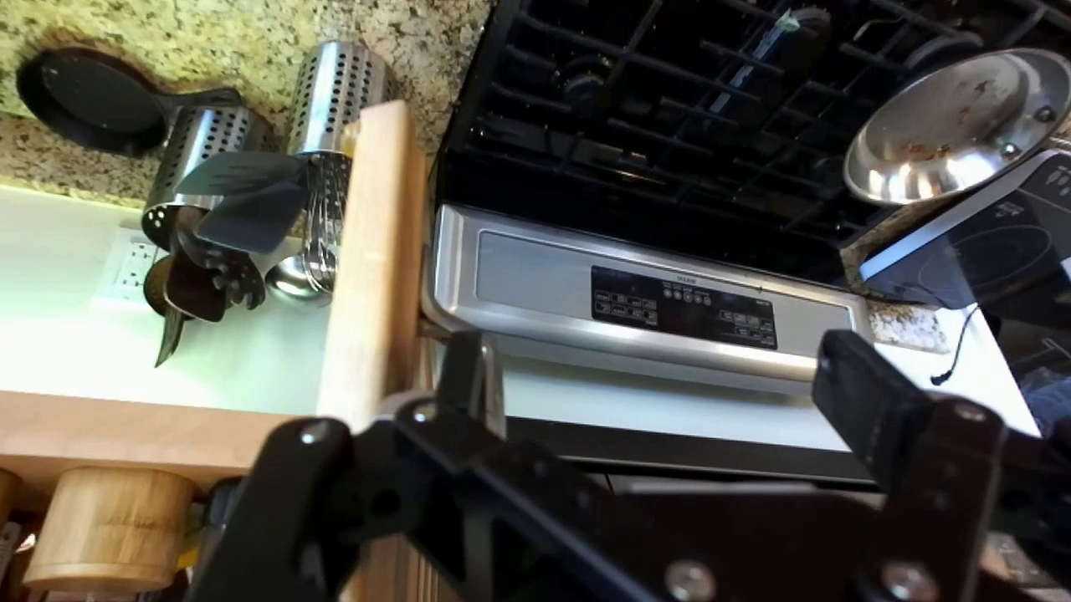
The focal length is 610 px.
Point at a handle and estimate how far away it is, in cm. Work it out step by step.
Location: (221, 97)
Edge pixels: (157, 104), (241, 97)
Apparent size = √((241 − 157)² + (104 − 97)²) = 84 px
Physical size ≈ 10.3 cm
Distance = focal length × physical size / apparent size = 610 × 10.3 / 84 = 74.8 cm
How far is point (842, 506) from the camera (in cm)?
9.2
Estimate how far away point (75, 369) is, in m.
0.688
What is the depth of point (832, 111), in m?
0.853
